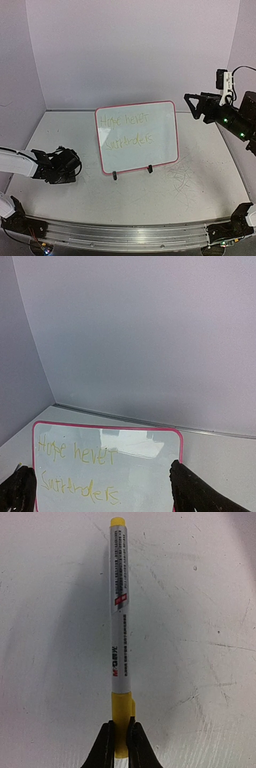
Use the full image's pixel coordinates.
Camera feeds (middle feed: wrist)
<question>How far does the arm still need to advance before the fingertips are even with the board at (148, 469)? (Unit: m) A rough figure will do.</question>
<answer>approx. 0.16 m</answer>
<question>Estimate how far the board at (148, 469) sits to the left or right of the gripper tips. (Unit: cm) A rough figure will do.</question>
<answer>9 cm right</answer>
